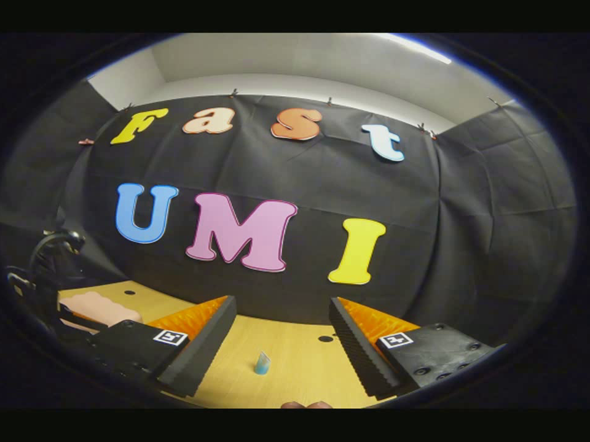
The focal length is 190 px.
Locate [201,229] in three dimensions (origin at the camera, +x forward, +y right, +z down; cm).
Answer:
(61.1, -33.7, 3.1)

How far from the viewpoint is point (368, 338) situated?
7.3 cm

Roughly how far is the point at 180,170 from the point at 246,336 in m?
0.791

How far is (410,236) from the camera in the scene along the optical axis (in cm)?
66.4

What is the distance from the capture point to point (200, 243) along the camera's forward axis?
60.8 centimetres

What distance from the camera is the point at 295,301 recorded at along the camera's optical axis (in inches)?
24.69

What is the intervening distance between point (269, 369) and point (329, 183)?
0.724 m

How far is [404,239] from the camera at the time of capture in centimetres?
66.0

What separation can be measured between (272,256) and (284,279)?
0.346ft

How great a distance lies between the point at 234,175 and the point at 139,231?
51.9 cm

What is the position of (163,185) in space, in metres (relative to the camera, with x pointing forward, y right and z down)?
(0.626, -0.555, -0.188)

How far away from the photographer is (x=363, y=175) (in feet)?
2.188

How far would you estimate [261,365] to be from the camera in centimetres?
32.2

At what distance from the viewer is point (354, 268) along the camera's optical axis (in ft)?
2.096

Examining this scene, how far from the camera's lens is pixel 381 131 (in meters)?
0.699

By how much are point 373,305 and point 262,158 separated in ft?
2.595

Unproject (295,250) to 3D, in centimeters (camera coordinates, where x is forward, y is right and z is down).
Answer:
(63.1, 0.2, 11.5)

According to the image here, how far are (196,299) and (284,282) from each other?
374mm
